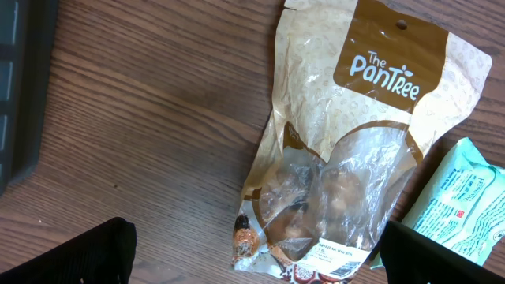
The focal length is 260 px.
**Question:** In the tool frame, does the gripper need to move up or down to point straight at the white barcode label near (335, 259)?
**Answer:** Shift down.

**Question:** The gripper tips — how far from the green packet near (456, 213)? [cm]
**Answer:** Approximately 18.0 cm.

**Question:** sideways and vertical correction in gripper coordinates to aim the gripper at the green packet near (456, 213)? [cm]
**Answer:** Go 15.2 cm right and 5.8 cm down.

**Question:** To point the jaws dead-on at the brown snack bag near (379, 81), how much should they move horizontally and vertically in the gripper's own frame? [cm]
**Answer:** It's 8.0 cm right and 3.6 cm up.

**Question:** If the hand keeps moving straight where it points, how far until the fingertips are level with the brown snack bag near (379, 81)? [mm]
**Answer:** 90 mm along the approach axis.

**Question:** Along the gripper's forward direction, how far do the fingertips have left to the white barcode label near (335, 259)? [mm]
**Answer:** 60 mm forward.

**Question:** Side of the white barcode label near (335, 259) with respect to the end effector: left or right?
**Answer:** Going by the photo, right.

